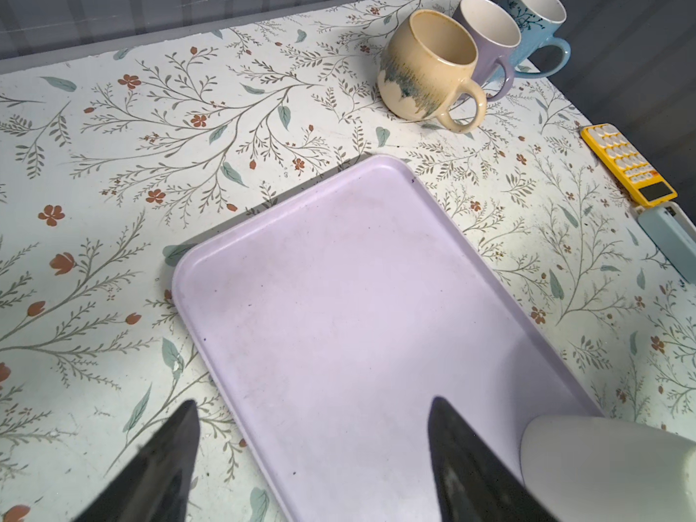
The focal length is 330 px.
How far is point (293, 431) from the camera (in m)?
0.236
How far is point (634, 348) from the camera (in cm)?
36.2
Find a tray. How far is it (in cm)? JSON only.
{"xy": [347, 311], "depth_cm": 28.5}
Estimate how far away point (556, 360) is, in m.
0.313
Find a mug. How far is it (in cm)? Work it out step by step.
Location: (415, 64)
Endpoints: (381, 55), (471, 77)
Span in pixels = √((471 - 381)² + (77 - 55)²) = 93 px
Physical span ≈ 9.9 cm
Distance from the camera = focal length · physical span / span in pixels = 330 · 9.9 / 93 = 35.1 cm
